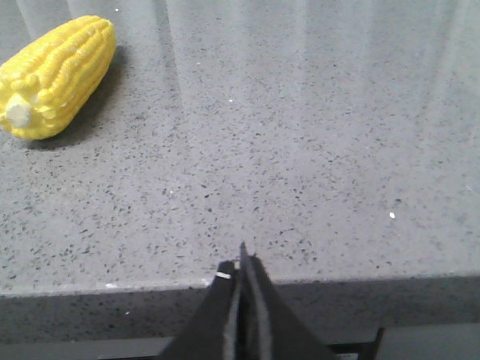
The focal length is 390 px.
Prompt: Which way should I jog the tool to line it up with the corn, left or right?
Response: left

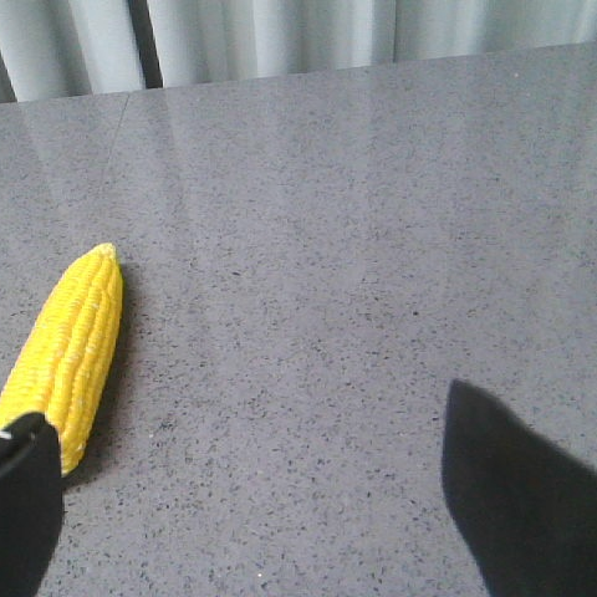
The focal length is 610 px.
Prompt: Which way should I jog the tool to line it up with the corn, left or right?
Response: left

